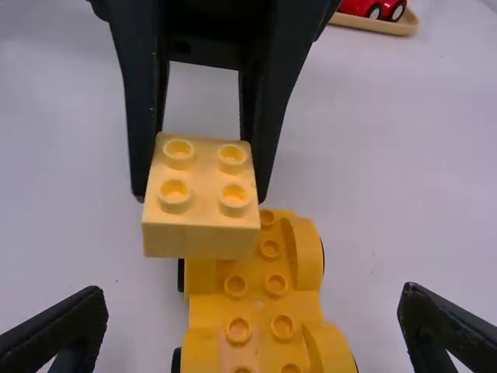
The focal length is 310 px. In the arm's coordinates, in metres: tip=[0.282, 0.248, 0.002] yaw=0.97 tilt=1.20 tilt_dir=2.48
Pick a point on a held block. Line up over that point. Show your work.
Held block: at (200, 198)
Going straight down, the gripper lands at: (244, 320)
Offset right in the picture ~ -0.017 m
Offset up in the picture ~ 0.018 m
Picture right, in the arm's axes = (cos(yaw), sin(yaw)) = (cos(0.97), sin(0.97)) = (0.565, 0.825)
Picture up, in the arm's axes = (-sin(yaw), cos(yaw)) = (-0.825, 0.565)
Move = offset right * picture right + offset up * picture up = -0.017 * (0.565, 0.825) + 0.018 * (-0.825, 0.565) = (-0.024, -0.004) m
Target = tip + move = (0.282, 0.248) + (-0.024, -0.004) = (0.258, 0.244) m
Length of the move = sqrt((-0.024)**2 + (-0.004)**2) = 0.024 m
Lined up before the move (within 0.02 m)? 0.024 >= 0.02, so no
